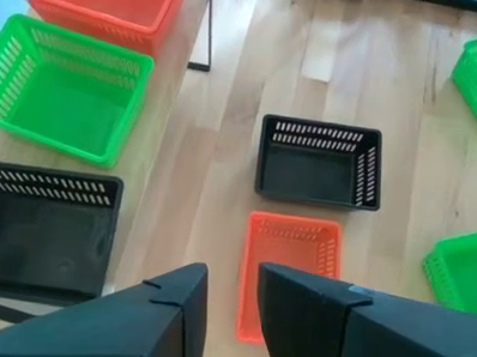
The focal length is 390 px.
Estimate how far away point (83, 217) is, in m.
0.380
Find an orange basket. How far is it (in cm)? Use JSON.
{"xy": [291, 241], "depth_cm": 52.2}
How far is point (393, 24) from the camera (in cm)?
62.7
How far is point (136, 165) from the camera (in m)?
0.398
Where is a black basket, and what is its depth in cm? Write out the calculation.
Location: (318, 157)
Edge pixels: (315, 203), (326, 123)
Size in pixels = √((326 - 315)² + (203 - 123)²) = 81 px
Physical size ≈ 10.9 cm
Distance = focal length · physical size / size in pixels = 390 · 10.9 / 81 = 52.5 cm
